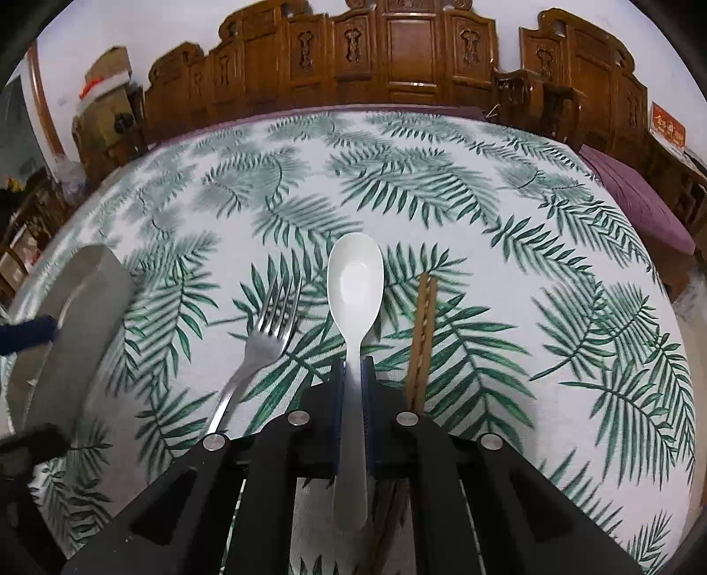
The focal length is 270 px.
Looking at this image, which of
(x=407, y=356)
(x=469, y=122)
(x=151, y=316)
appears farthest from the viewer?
(x=469, y=122)

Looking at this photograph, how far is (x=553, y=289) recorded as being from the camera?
161 millimetres

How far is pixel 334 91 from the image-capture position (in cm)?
93.0

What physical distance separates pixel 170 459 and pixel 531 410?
0.210m

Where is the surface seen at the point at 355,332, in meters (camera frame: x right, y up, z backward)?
(0.002, -0.018, -0.141)

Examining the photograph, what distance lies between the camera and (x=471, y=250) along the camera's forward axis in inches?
7.53

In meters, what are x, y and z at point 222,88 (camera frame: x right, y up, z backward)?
(-0.686, 1.117, -1.002)

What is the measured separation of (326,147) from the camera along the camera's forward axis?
1.132ft

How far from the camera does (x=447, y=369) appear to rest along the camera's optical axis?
139 mm

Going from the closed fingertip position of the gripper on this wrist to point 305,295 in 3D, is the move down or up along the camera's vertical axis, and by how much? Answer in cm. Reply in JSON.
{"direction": "up", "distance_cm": 3.9}

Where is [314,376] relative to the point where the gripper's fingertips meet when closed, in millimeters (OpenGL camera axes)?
(-22, -7, -16)

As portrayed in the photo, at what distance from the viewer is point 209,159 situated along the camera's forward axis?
0.409 m

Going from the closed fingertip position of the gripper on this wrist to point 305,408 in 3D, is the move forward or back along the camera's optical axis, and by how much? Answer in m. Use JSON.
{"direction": "back", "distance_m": 0.043}

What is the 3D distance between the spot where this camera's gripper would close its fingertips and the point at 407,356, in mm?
35

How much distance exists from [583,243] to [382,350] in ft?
0.731

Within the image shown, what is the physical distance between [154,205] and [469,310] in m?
0.445

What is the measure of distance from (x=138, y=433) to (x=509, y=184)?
0.409 meters

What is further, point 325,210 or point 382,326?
point 325,210

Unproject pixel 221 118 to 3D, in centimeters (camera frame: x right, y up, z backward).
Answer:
(-70.6, 97.5, -111.4)

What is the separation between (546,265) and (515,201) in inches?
3.57

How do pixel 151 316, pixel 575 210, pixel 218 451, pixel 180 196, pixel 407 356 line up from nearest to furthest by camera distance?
pixel 218 451
pixel 407 356
pixel 151 316
pixel 575 210
pixel 180 196

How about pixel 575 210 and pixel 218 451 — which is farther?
pixel 575 210

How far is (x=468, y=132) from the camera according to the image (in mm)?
362

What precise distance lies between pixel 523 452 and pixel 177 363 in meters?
0.218

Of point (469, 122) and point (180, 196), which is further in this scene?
point (469, 122)

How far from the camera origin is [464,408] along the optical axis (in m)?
0.124

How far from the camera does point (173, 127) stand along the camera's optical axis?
1197 mm
